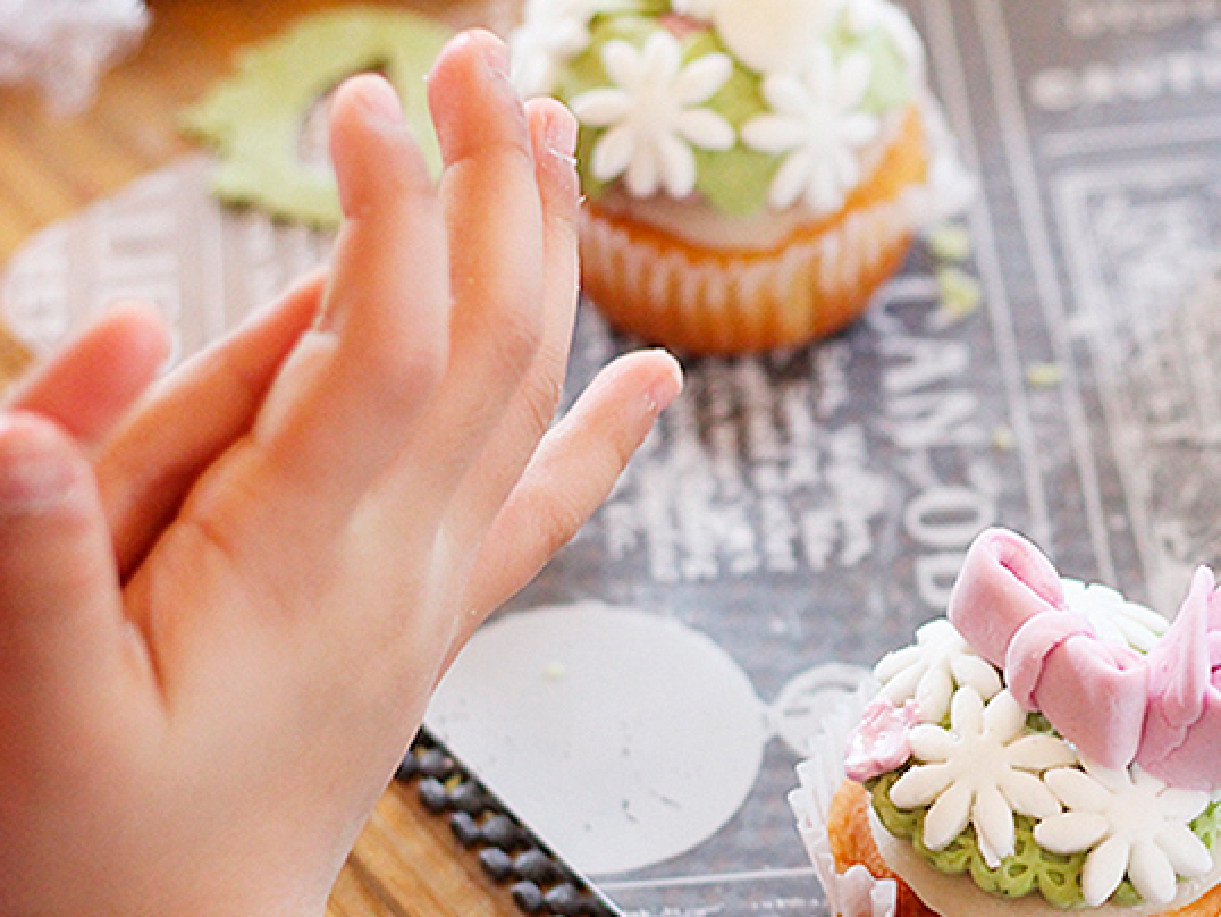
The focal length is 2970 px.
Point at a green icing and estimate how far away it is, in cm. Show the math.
Pixel: (1026, 852)
Edge pixels: (881, 820), (1213, 843)
Apparent span = sqrt((1213 - 881)**2 + (843 - 820)**2) = 333 px
Physical span ~ 4.3 cm
Depth = focal length * physical span / apparent span = 2970 * 4.3 / 333 = 38.4 cm
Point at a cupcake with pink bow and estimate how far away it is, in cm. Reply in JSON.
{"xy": [1067, 815], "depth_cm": 37.8}
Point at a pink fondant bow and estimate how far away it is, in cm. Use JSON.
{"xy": [1160, 693], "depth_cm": 37.3}
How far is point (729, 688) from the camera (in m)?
0.456
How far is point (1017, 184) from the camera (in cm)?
53.4
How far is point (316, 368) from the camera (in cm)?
31.8
